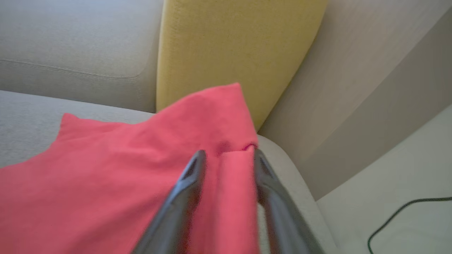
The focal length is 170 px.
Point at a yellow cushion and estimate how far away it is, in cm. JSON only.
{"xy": [234, 41], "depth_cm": 32.5}
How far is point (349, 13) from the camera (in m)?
0.31
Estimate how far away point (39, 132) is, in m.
0.20
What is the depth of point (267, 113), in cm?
48.4
